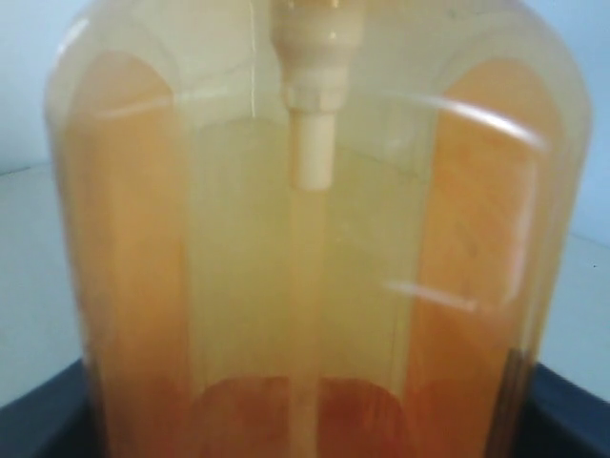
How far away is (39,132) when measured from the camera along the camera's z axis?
0.523 metres

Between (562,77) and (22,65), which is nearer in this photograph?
(562,77)

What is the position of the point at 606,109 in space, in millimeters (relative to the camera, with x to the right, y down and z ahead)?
(228, -76, 358)

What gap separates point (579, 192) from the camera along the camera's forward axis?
0.393 m

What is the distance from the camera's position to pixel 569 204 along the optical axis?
39.6 centimetres

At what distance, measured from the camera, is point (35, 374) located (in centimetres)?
26.4

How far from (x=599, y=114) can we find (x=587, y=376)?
202mm

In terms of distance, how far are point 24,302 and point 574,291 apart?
38.3cm

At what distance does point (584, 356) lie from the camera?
0.921 feet

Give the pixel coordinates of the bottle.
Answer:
[305,239]

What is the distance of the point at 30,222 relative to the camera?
0.420 meters

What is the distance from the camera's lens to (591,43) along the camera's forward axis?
34.9cm

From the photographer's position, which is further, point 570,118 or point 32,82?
point 32,82

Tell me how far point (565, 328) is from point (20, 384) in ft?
1.065

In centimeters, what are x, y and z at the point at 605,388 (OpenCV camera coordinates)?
(16.5, 9.8, 25.9)

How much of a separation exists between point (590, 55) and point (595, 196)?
0.111 metres

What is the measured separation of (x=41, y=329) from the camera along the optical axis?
29.7 cm
